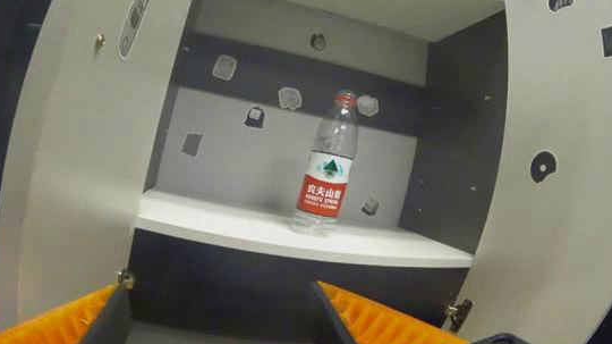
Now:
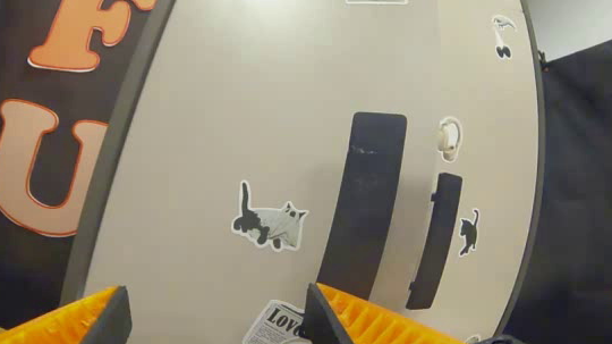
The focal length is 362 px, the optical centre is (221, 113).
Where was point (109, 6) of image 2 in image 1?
out of view
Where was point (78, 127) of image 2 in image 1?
hidden
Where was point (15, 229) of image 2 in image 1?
hidden
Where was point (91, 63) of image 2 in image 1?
hidden
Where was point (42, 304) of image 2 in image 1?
hidden
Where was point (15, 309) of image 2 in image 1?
hidden
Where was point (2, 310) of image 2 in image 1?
hidden
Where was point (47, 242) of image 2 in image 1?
hidden
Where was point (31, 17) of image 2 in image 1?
out of view
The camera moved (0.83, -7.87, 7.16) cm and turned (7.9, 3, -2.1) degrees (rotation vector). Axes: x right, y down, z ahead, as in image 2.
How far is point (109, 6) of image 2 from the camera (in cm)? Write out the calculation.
Match in image 1: out of view, so can't triangulate
Estimated depth ≈ 82.6 cm
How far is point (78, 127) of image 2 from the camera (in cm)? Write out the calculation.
Match in image 1: hidden, so can't triangulate
Estimated depth ≈ 75.4 cm
